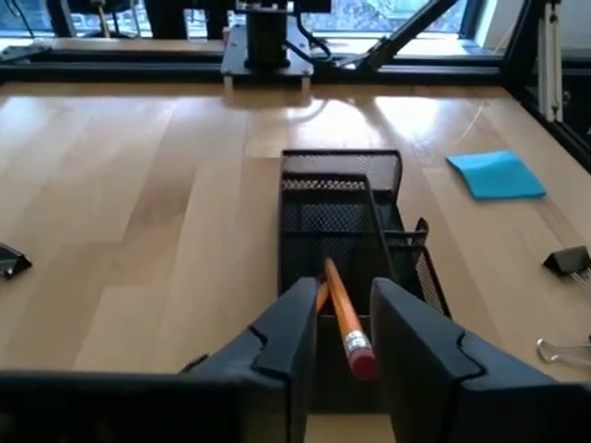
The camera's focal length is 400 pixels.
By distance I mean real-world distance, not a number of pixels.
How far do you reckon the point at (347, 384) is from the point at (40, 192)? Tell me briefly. The distance is about 33.0 cm.
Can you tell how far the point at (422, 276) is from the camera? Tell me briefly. It's about 26.9 cm away.
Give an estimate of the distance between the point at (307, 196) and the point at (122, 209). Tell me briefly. ~19.4 cm
